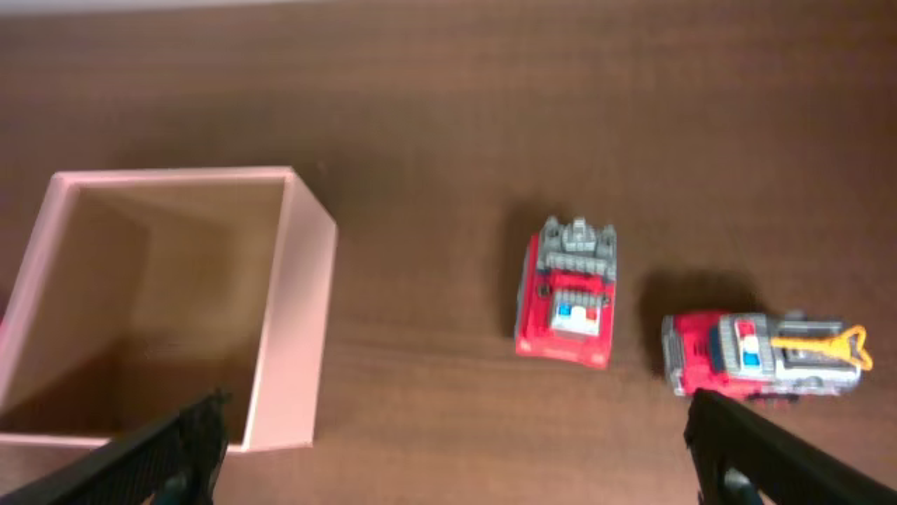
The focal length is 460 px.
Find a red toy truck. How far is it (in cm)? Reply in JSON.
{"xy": [568, 285], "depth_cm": 31.2}
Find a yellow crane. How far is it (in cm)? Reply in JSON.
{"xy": [833, 345], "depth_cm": 27.1}
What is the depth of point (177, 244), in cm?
44.0
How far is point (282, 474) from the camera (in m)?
0.351
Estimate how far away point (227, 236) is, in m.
0.438
